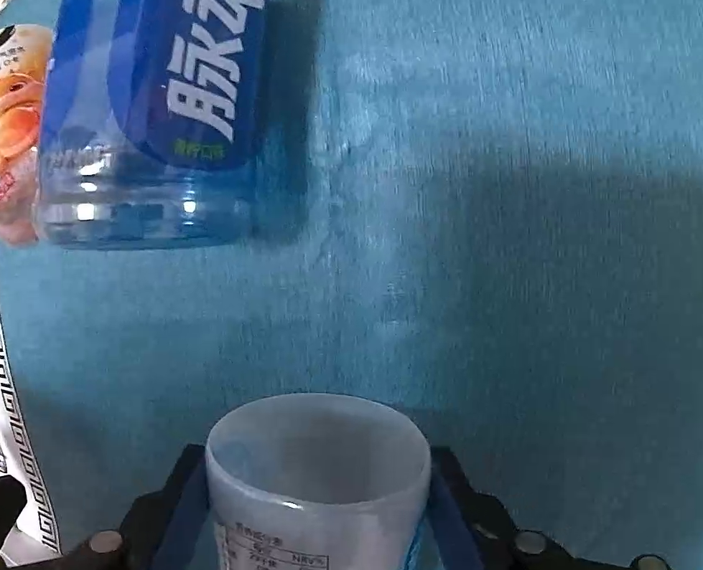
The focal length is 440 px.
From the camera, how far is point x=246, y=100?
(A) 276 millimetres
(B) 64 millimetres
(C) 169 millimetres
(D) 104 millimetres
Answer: D
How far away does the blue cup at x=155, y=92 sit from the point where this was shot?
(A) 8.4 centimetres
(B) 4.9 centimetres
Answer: A
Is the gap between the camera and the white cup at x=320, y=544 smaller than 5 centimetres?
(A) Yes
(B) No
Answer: B
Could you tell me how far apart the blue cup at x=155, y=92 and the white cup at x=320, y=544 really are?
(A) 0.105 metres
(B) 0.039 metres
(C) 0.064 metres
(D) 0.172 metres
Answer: A
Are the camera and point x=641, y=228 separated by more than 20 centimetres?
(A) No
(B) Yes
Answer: A
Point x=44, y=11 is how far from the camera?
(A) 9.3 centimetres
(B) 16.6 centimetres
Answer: B
